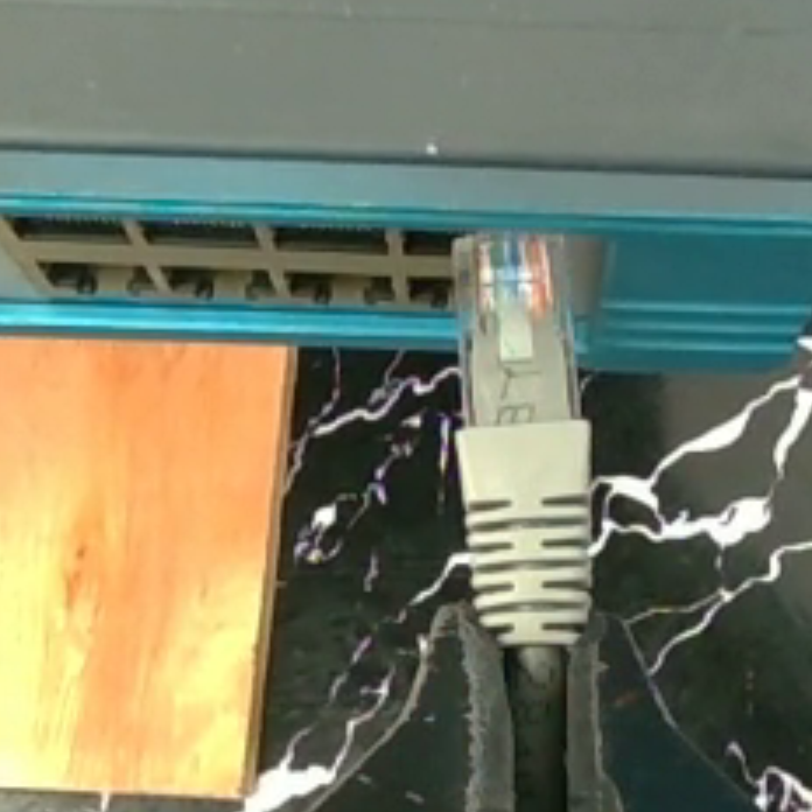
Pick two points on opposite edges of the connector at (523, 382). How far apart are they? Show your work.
Physical size ≈ 4.1 cm
Edges: (523, 236), (523, 645)
Apparent size = 645 - 236 = 409 px
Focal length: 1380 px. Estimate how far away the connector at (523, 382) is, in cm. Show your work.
Distance = focal length * physical size / apparent size = 1380 * 4.1 / 409 = 13.8 cm
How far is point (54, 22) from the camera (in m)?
0.133
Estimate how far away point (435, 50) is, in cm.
13.5
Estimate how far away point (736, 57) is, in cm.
13.7
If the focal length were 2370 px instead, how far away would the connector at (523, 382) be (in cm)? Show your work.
Distance = focal length * physical size / apparent size = 2370 * 4.1 / 409 = 23.8 cm
